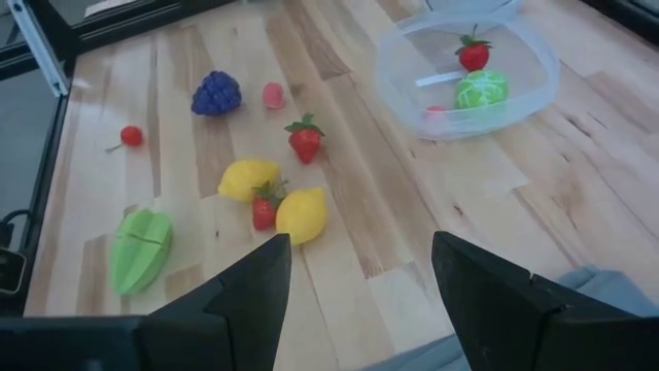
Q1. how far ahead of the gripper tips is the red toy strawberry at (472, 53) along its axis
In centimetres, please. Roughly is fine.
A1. 31 centimetres.

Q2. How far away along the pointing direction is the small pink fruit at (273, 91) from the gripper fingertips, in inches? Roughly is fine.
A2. 13 inches.

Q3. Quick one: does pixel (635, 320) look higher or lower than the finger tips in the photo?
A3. Lower.

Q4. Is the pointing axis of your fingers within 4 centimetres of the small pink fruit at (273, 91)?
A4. No.

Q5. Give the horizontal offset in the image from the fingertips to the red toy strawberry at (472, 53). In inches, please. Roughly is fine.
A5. 6 inches right.

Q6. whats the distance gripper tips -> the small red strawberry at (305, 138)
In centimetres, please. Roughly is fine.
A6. 25 centimetres.

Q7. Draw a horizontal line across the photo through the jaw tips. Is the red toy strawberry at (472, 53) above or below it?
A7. Above.

